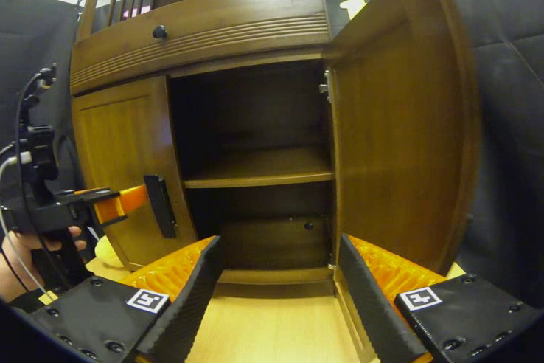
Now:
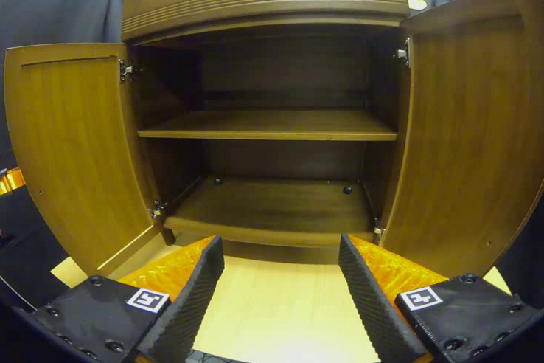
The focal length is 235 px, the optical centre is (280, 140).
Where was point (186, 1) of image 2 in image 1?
[121, 55]
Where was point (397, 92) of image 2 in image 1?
[330, 126]
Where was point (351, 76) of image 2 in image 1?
[299, 110]
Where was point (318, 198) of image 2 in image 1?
[279, 235]
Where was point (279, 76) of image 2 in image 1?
[227, 116]
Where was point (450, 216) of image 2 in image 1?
hidden
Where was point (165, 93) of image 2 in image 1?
hidden
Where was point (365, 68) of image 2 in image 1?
[312, 101]
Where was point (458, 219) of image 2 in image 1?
hidden
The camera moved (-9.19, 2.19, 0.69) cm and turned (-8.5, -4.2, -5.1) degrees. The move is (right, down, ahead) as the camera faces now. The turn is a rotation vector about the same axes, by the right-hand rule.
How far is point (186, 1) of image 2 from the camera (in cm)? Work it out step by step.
In image 1: (121, 55)
Lens distortion: too large to triangulate
Depth by eye: about 33.4 cm
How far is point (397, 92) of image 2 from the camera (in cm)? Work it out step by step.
In image 1: (330, 126)
Lens distortion: too large to triangulate
Depth by eye: about 38.6 cm
